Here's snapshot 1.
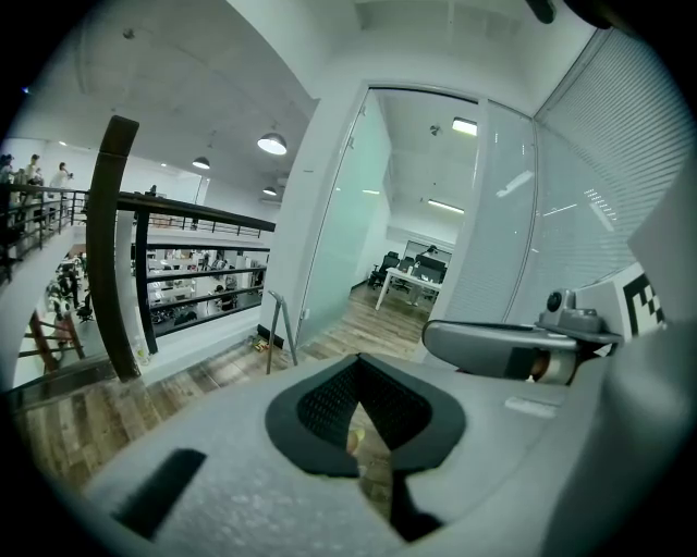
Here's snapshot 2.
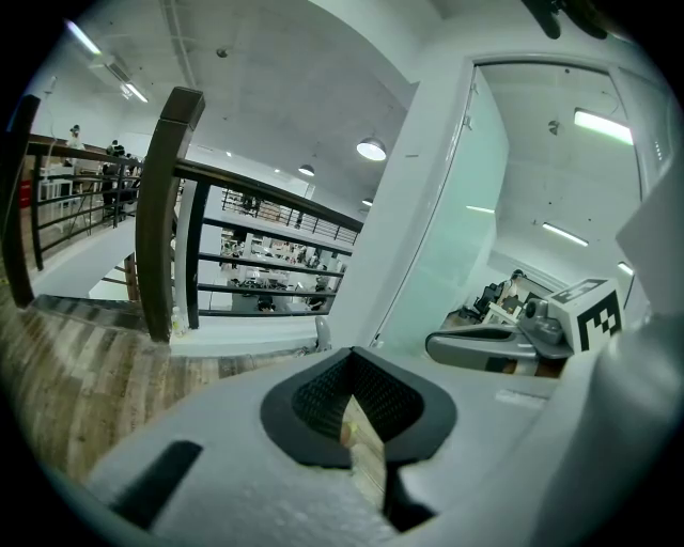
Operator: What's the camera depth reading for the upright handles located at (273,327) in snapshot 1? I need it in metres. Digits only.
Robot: 0.64
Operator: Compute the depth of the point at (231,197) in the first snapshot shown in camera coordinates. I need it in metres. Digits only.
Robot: 4.50
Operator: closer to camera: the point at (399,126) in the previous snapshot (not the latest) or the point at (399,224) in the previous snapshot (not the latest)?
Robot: point at (399,126) in the previous snapshot (not the latest)
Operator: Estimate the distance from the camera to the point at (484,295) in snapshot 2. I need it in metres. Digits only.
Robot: 3.17
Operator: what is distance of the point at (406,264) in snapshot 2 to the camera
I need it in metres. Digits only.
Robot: 0.73
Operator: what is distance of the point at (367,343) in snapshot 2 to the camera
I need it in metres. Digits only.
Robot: 0.85
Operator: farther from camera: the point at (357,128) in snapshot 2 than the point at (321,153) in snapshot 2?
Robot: no
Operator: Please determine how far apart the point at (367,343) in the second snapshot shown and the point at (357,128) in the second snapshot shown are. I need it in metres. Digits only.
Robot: 4.33
